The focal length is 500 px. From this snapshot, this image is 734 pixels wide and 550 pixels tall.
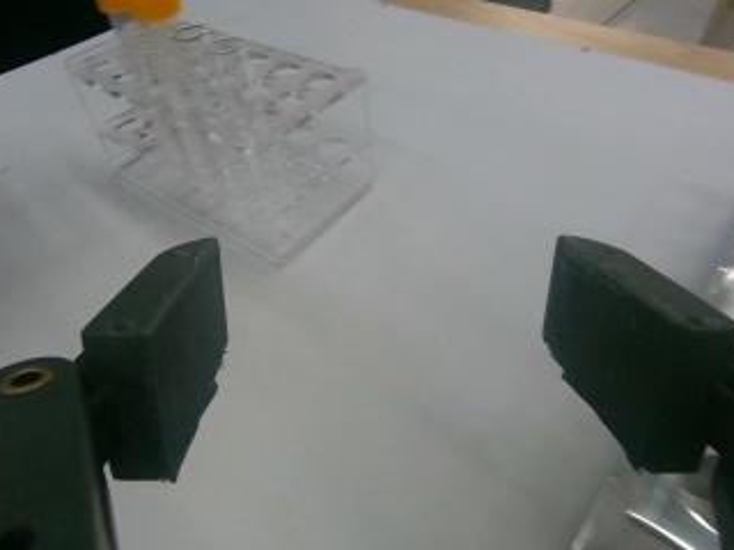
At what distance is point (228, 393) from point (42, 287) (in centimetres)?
13.0

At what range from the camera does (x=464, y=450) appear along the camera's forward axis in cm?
19.1

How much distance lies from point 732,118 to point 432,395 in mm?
284

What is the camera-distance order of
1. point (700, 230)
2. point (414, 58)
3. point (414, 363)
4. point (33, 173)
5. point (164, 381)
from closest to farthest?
point (164, 381) → point (414, 363) → point (700, 230) → point (33, 173) → point (414, 58)

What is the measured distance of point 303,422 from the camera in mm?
201

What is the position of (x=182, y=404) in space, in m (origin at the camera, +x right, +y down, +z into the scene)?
(-0.029, 0.021, 0.078)

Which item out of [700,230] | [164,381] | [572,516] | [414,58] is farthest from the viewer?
[414,58]

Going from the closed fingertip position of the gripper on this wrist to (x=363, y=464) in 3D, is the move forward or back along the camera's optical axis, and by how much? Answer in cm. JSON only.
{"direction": "forward", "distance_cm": 7.7}

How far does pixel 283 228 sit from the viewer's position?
268mm

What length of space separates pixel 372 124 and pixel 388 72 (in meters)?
0.077

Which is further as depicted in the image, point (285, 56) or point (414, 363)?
point (285, 56)

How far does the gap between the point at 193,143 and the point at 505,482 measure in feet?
0.699

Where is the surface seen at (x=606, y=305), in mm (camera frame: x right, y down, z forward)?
(40, 5, 85)

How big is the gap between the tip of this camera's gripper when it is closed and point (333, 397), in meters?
0.107

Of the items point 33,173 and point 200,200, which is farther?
point 33,173

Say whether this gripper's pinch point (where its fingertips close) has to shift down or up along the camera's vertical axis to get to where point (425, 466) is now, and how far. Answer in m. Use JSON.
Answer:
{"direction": "down", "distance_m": 0.065}

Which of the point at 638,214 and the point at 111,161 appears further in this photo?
the point at 111,161

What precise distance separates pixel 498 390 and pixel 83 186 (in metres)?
0.281

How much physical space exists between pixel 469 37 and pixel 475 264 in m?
0.265

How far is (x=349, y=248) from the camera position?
26.6cm

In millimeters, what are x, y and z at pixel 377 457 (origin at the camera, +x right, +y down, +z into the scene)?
(4, 70, 191)

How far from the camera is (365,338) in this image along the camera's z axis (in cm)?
22.7

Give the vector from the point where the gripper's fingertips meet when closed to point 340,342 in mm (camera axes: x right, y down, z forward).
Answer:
(-17, 24, 114)

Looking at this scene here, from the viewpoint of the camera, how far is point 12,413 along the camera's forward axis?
0.193 ft

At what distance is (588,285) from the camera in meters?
0.089

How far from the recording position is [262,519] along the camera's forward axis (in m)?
0.178

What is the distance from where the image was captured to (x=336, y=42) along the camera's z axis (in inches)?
17.19
